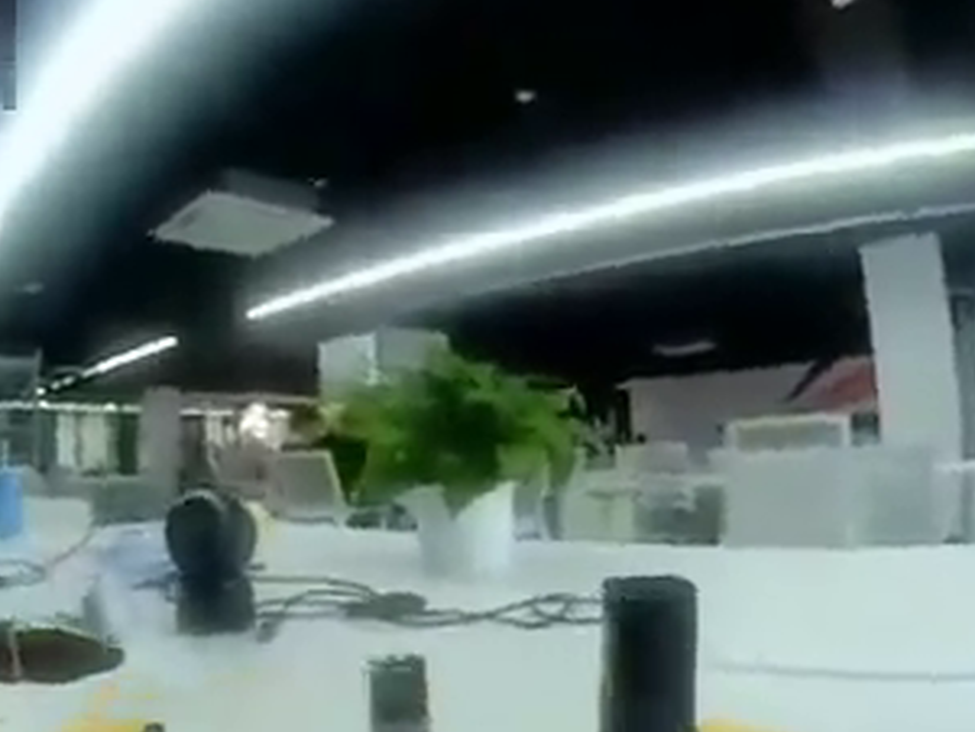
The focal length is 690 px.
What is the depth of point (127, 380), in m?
5.177
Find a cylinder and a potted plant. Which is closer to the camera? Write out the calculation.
Cylinder: at (400, 697), depth ≈ 26.7 cm
Potted plant: at (458, 429), depth ≈ 91.8 cm
Compare the depths: 26.7 < 91.8
Closer: cylinder
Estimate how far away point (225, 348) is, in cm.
532.2
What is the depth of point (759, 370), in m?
5.088
